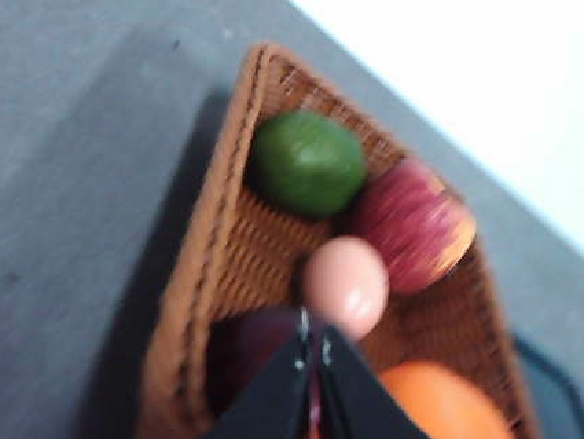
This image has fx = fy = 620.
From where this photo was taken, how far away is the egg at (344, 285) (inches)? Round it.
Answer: The depth is 12 in.
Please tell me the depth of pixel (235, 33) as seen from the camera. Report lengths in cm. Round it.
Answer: Depth: 51 cm.
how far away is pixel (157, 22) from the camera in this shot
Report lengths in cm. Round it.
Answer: 42 cm.
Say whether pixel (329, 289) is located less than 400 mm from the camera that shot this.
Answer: yep
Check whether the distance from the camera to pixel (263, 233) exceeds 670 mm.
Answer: nope
